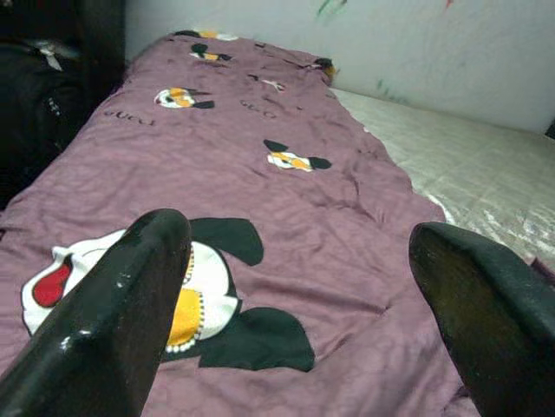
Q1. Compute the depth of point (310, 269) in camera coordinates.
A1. 41.3 centimeters

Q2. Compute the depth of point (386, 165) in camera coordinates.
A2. 76.6 centimeters

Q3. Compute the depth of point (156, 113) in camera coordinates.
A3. 71.9 centimeters

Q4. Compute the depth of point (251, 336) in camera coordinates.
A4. 31.6 centimeters

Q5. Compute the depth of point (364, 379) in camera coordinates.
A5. 23.6 centimeters

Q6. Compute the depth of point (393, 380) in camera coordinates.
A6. 24.2 centimeters

